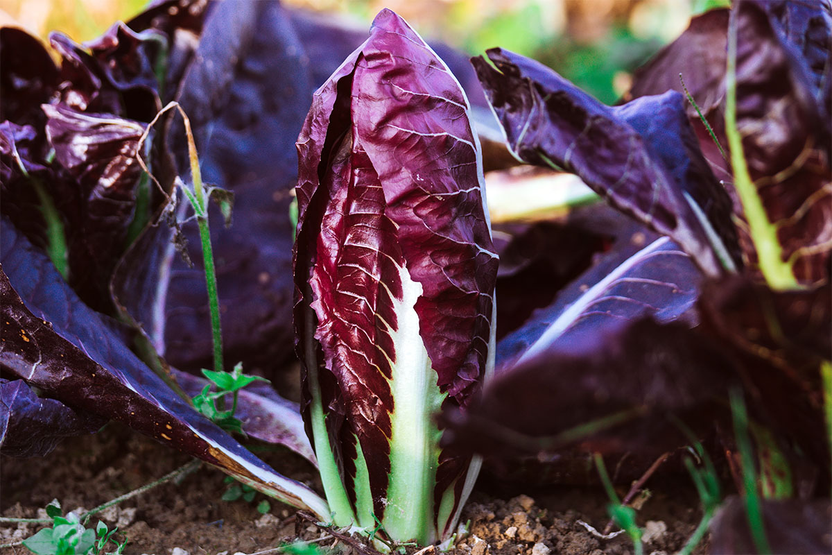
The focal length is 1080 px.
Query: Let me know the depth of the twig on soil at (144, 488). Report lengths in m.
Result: 0.423 m
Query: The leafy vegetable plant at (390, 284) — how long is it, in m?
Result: 0.187 m
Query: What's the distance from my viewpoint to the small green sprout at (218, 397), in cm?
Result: 43.5 cm
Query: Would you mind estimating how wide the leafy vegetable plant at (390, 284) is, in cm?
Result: 6.9 cm
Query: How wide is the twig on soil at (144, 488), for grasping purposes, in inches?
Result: 0.1 in
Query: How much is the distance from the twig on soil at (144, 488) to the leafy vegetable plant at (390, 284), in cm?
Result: 13.4 cm
